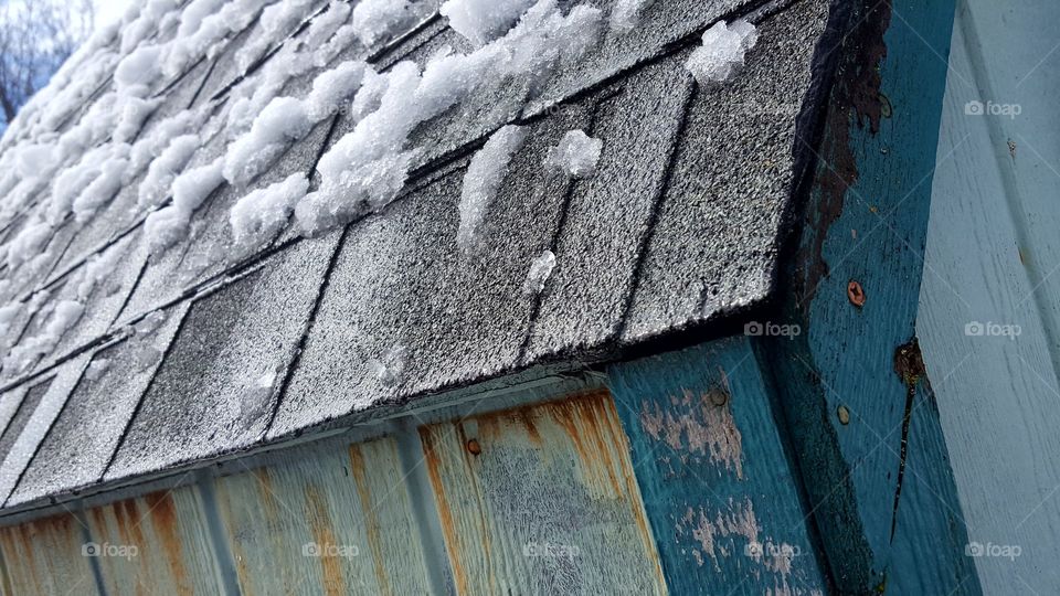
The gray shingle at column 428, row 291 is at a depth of 51.7cm.
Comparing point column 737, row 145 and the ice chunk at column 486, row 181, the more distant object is the ice chunk at column 486, row 181.
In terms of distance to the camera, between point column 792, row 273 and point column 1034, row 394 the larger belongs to point column 1034, row 394.
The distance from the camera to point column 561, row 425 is 52.1cm.
